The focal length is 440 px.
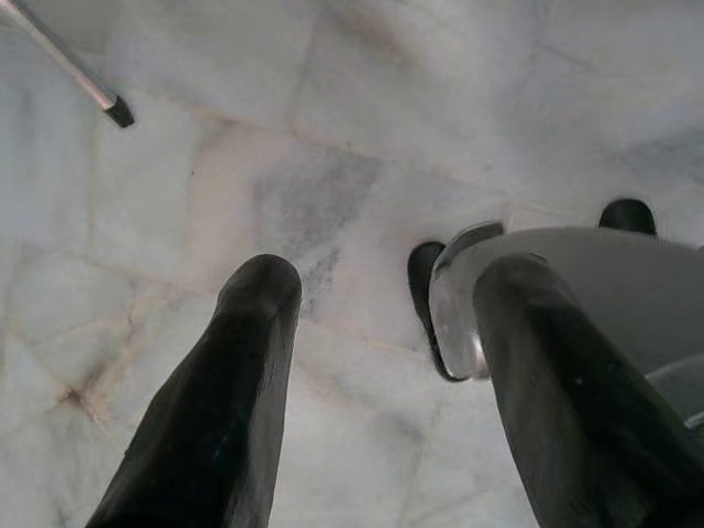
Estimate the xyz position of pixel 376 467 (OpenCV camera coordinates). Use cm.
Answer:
(3.5, 29.0, 63.1)

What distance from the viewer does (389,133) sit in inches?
22.35

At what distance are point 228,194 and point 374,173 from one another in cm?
19.6

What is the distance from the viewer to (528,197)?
0.57m

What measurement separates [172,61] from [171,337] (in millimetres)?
372

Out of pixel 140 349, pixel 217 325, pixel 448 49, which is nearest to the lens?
pixel 217 325

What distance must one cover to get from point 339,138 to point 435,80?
0.458ft

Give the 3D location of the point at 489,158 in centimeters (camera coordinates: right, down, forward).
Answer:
(17.4, -13.3, 56.2)

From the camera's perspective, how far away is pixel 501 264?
0.320 ft

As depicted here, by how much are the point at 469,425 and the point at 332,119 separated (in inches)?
17.75

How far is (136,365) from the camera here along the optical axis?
64.2 cm

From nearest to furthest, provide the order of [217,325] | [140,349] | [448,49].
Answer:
[217,325]
[448,49]
[140,349]

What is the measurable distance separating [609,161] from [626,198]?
0.05 m

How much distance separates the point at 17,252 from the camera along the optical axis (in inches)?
24.78

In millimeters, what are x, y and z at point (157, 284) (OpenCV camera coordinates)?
(-272, 29, 622)

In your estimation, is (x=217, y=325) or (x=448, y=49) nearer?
(x=217, y=325)

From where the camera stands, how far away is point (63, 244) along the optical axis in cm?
62.2

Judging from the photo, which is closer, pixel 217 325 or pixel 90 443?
pixel 217 325

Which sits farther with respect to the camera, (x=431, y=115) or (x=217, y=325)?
(x=431, y=115)

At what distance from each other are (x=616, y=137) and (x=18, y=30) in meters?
0.78

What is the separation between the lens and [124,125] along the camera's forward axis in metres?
0.59

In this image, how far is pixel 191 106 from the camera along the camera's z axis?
58.1 centimetres

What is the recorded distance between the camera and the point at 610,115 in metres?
0.55
